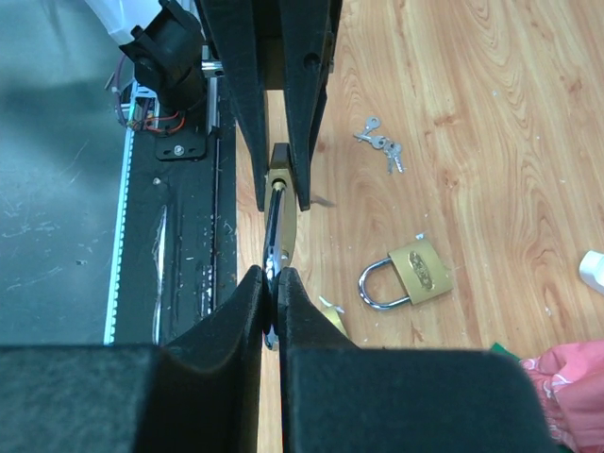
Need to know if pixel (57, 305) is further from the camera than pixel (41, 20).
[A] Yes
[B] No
[B] No

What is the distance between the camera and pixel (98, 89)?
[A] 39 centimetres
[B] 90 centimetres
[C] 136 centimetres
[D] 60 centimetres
[D] 60 centimetres

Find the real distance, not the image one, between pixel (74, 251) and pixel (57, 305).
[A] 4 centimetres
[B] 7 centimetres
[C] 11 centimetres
[B] 7 centimetres

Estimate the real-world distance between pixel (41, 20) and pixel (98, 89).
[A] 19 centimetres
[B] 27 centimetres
[A] 19 centimetres

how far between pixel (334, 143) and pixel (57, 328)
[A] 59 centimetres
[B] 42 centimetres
[B] 42 centimetres

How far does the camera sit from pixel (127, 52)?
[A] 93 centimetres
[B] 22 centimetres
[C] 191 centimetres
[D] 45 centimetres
[D] 45 centimetres

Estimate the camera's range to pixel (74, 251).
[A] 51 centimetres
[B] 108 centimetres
[A] 51 centimetres

